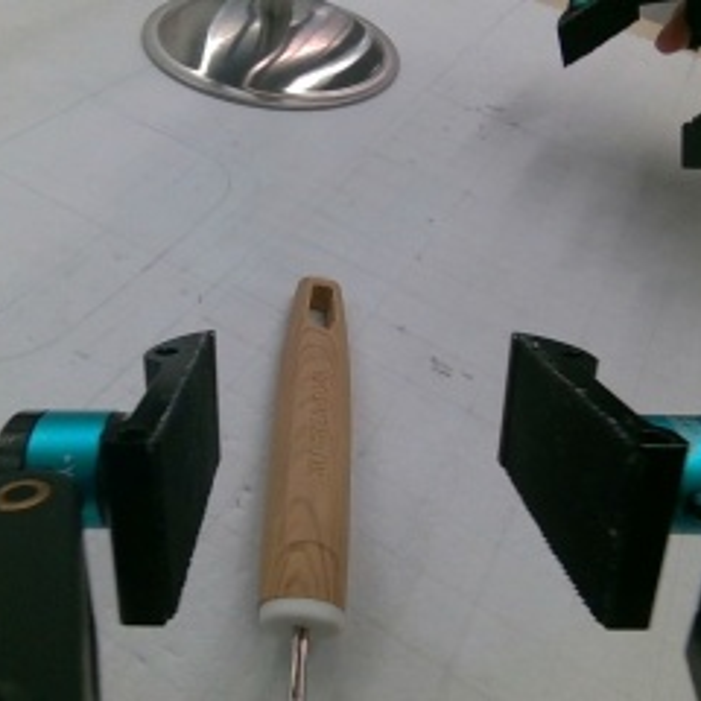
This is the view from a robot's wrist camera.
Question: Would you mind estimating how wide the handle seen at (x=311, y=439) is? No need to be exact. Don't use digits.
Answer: two centimetres

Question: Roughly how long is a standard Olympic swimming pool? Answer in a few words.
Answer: 50 metres

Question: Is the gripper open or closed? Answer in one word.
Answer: Open

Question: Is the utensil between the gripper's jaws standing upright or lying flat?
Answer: It is lying flat on the surface.

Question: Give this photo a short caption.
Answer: Robot gripper over a wooden-handled utensil

